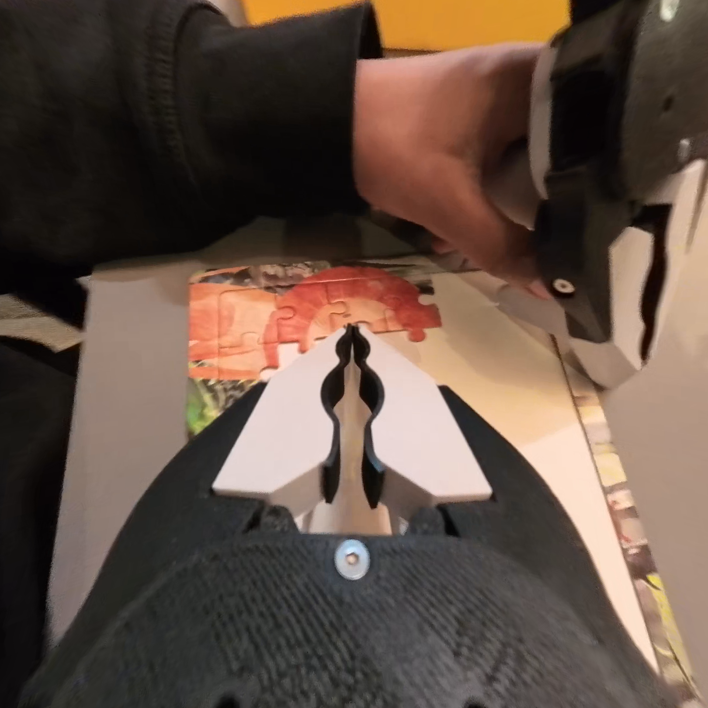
**Find the real distance, not the image one, between the spot at pixel (292, 452) and the spot at pixel (307, 481).**
around 0.8 cm

**quick q: the spot at pixel (292, 452) under 10 cm from the cam? Return a boolean.**
true

**Could you estimate how far the spot at pixel (207, 454) is from the camera?**
around 7.2 cm

